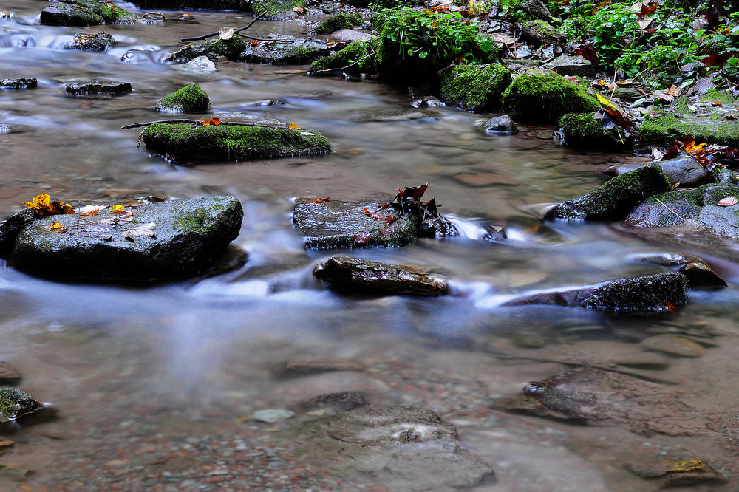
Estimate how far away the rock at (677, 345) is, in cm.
303.9
